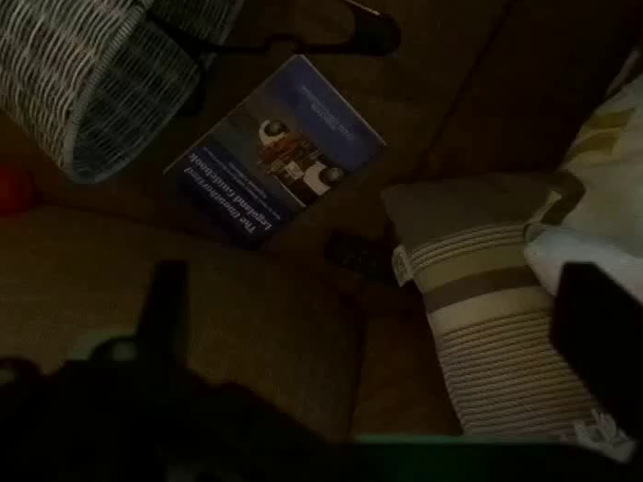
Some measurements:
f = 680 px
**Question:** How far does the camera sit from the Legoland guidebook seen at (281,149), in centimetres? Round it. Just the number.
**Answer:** 82

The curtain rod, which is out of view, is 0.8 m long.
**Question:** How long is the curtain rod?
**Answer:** 0.8 m

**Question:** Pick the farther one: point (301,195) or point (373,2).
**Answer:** point (301,195)

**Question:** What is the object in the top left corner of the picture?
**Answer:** It is a woven wicker basket.

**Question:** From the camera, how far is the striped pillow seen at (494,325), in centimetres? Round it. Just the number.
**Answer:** 74

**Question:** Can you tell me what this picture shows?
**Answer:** It's a dim view of a brown sofa-like surface with a woven basket, a blue book and striped cushions, with dark gripper parts at the edge.

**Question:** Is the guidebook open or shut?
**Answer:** It's shut.

